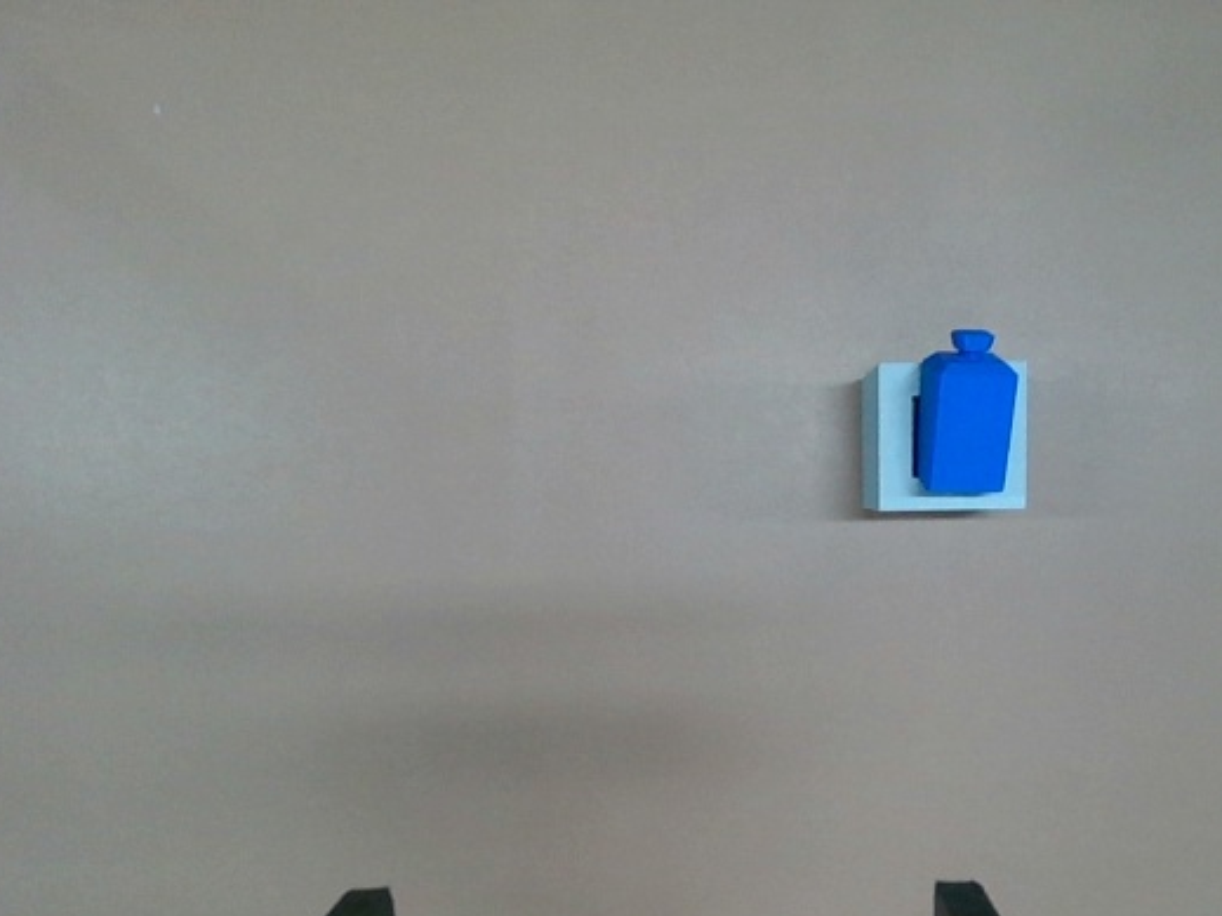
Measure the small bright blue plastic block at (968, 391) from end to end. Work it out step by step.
Actual span: about 9.1 cm
Edges: (958, 493), (974, 331)
Span in the image = sqrt((974 - 958)^2 + (493 - 331)^2) = 163 px
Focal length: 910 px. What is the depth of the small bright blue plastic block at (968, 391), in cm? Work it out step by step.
Depth = focal length * actual span / span in the image = 910 * 9.1 / 163 = 50.8 cm
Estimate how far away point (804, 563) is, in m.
0.64
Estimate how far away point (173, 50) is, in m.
0.62
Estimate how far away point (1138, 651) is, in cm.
64.3
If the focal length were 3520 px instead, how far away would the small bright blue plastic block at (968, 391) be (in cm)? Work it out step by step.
Depth = focal length * actual span / span in the image = 3520 * 9.1 / 163 = 196.5 cm
